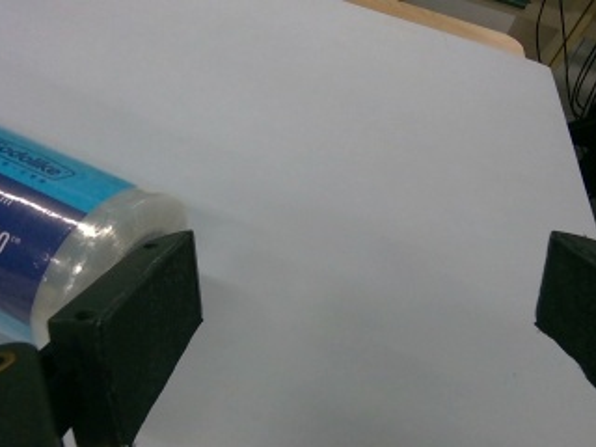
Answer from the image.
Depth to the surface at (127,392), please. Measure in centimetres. 6.9 centimetres.
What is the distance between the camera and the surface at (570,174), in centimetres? 24.0 centimetres.
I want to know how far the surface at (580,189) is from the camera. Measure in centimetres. 23.3 centimetres.
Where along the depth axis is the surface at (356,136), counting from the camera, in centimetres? 23.4 centimetres.
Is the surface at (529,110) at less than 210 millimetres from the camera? No.
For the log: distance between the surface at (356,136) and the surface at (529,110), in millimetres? 146 millimetres.
